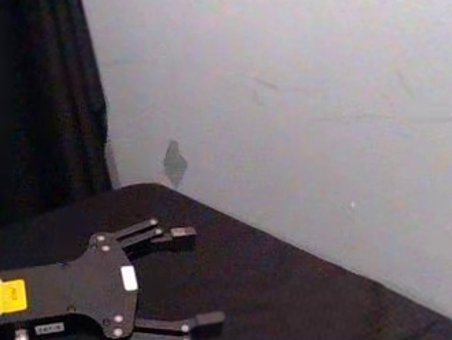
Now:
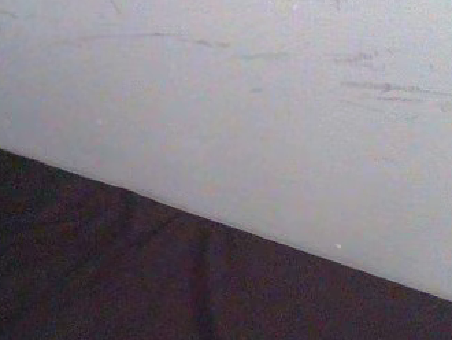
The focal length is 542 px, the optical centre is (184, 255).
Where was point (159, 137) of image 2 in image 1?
[429, 230]
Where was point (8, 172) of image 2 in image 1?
[238, 241]
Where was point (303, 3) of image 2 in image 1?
out of view
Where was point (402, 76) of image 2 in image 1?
out of view
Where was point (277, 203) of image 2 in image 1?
out of view
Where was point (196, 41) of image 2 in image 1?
out of view
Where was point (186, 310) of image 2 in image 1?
out of view
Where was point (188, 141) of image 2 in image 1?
out of view
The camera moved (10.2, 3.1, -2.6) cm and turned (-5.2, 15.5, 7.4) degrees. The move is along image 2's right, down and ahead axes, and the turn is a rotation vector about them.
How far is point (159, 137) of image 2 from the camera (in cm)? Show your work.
Match in image 1: (429, 230)
Lens distortion: small
Without the rotation = (429, 230) rotated by (5.2, -15.5, -7.4) degrees = (262, 164)
Disparity in x = 262 - 159 = 103 px
Pixels from centre = 262 - 184 = 78 px
Depth = (focal length * move right - pixels from centre * move ahead) / disparity = (542 * 10.2 - 78 * (-2.6)) / 103 = (5528.4 - (-202.8)) / 103 = 5731.2 / 103 = 55.6 cm
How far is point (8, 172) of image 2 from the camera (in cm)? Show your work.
Match in image 1: (238, 241)
Lens distortion: small
Without the rotation = (238, 241) rotated by (5.2, -15.5, -7.4) degrees = (85, 194)
Disparity in x = 85 - 8 = 77 px
Pixels from centre = 85 - 184 = -99 px
Depth = (focal length * move right - pixels from centre * move ahead) / disparity = (542 * 10.2 - (-99) * (-2.6)) / 77 = (5528.4 - 257.4) / 77 = 5271 / 77 = 68.5 cm
